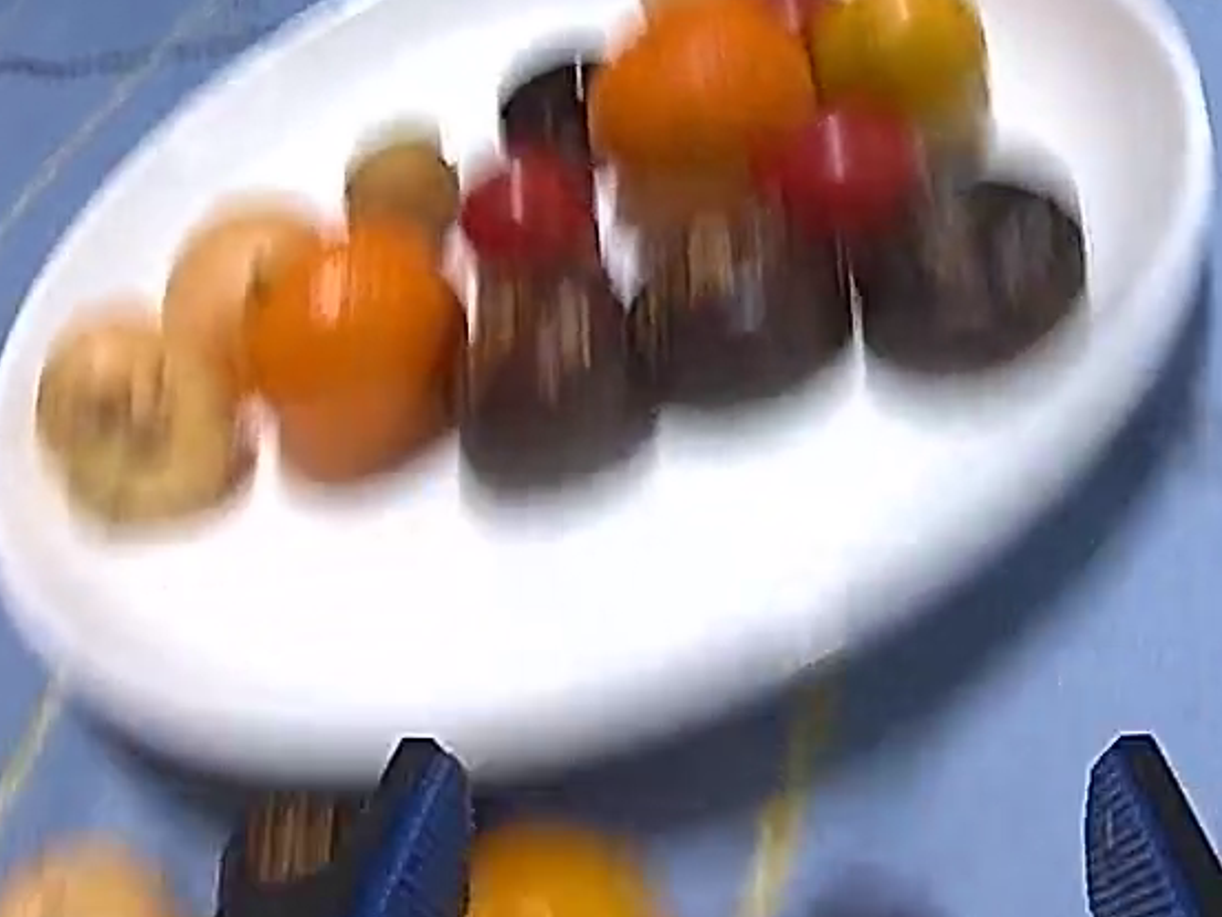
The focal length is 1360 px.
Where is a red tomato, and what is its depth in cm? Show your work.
Position in the image: (524, 219)
Endpoints: (459, 219), (595, 201)
Apparent size = √((595 − 459)² + (219 − 201)²) = 137 px
Actual size ≈ 2.7 cm
Distance from the camera = focal length × actual size / apparent size = 1360 × 2.7 / 137 = 26.8 cm
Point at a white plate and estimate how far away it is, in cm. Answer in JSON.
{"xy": [279, 637], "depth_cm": 22.8}
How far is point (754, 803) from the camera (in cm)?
19.8
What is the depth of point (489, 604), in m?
0.226
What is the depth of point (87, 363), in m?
0.233
